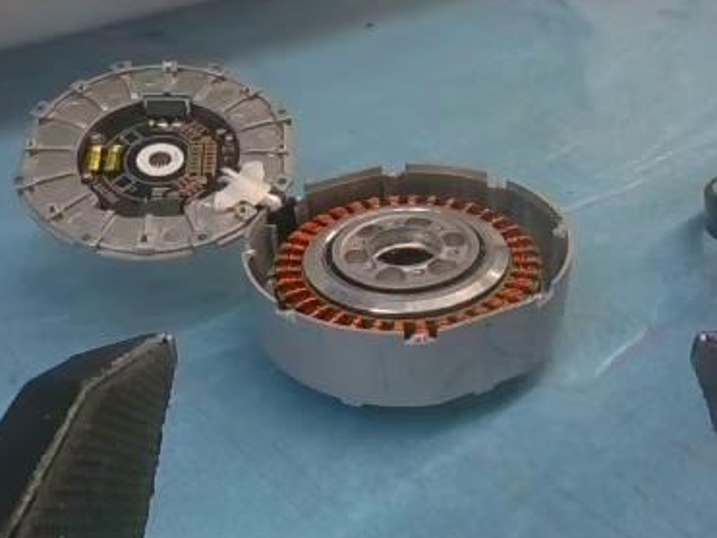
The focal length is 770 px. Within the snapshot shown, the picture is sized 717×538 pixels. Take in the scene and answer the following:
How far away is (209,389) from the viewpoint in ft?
0.741

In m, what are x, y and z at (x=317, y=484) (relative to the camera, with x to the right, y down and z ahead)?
(-0.010, 0.055, 0.192)

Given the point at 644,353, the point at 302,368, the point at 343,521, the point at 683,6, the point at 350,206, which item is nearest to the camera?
the point at 343,521

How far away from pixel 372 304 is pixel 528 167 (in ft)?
0.522

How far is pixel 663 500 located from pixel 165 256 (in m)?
0.153

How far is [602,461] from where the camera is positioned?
193 mm

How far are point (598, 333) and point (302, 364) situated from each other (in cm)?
9.5

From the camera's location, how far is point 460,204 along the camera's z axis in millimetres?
251

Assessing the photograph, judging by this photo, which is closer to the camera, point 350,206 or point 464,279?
point 464,279

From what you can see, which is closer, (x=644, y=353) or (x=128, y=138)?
(x=644, y=353)

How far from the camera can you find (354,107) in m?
0.411

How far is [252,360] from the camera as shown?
23.6cm

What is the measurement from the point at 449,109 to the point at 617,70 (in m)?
0.109

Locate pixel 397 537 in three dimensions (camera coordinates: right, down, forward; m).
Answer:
(0.009, 0.063, 0.177)

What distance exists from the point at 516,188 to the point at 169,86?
12.9 centimetres

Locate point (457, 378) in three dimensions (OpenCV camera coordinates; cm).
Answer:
(2.6, 2.9, 19.7)

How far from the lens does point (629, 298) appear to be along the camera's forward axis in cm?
25.1

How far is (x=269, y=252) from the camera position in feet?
0.785

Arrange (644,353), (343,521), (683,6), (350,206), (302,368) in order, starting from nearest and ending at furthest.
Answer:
(343,521)
(302,368)
(644,353)
(350,206)
(683,6)

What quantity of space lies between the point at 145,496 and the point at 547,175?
27.1 cm

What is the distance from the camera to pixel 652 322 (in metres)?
0.240

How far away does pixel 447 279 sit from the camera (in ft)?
0.694

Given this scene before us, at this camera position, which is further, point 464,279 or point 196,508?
point 464,279
